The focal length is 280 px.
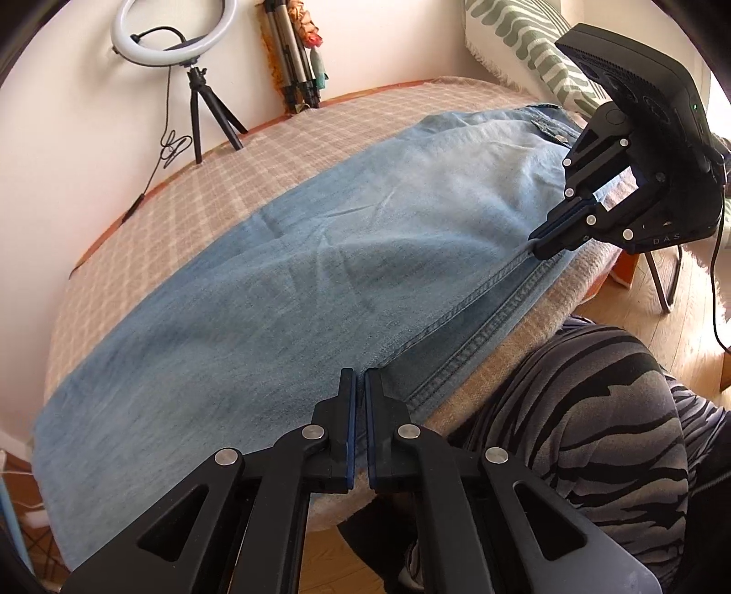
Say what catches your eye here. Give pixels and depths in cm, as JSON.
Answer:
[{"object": "pants", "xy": [283, 293], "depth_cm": 18.7}, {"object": "tabletop", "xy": [347, 133], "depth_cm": 36.4}]

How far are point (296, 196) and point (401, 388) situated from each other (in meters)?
0.210

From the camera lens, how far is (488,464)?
0.062m

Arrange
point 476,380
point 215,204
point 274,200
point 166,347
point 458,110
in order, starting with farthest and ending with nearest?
point 458,110 > point 215,204 > point 274,200 > point 166,347 > point 476,380

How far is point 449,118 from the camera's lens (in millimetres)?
299

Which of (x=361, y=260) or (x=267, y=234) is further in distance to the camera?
(x=267, y=234)

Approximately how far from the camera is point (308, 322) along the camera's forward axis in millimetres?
174

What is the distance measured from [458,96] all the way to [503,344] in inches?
21.98

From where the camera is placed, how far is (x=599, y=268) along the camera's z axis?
172 mm

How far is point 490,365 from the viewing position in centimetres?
14.9

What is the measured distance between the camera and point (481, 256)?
0.602ft

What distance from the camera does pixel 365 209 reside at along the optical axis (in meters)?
0.230

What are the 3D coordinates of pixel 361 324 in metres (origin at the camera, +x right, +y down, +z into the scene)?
(0.001, 0.013, 0.168)

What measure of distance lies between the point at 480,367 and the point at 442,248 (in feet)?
0.279

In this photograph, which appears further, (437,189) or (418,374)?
(437,189)

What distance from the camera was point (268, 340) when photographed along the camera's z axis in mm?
173

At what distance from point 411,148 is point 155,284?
1.041 feet

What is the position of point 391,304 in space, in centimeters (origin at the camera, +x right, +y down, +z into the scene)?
(1.9, 0.2, 17.2)
